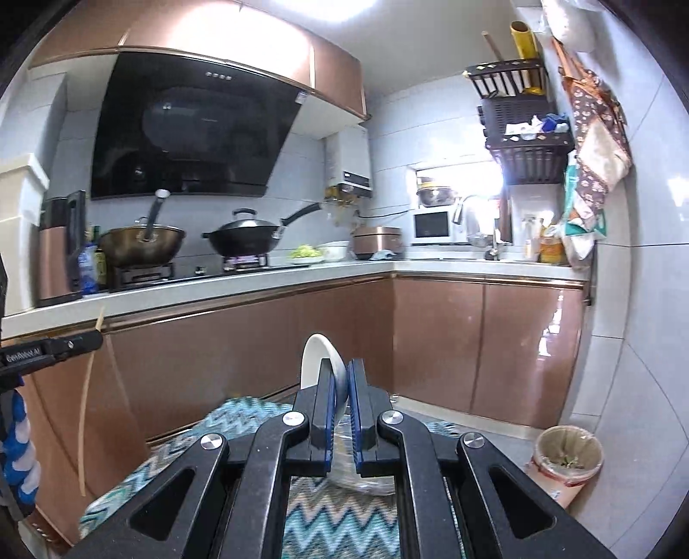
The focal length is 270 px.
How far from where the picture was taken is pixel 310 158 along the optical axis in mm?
1539

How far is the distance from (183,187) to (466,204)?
144.9 cm

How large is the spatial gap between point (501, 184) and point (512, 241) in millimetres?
353

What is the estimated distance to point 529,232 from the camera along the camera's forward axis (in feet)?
3.952

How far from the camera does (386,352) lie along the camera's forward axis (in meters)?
1.288

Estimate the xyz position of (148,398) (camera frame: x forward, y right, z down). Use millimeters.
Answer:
(495, -476, 247)

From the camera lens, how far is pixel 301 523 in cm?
29.2

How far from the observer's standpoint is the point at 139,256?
0.618 meters

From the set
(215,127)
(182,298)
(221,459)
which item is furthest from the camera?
(215,127)

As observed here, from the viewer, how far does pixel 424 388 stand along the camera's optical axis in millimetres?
1247

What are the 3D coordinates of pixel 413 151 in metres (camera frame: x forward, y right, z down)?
(1.621, 0.519, -1.054)

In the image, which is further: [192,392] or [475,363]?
[475,363]

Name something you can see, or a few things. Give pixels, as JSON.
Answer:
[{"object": "white ceramic spoon", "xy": [315, 357]}, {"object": "lined waste bin", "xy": [563, 456]}, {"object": "clear utensil holder", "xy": [365, 477]}]

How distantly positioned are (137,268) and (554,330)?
1.536 meters

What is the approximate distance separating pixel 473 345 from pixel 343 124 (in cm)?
141.4

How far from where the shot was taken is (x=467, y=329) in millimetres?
1062

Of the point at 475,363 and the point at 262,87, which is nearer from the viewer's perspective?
the point at 262,87

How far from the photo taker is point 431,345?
1194mm
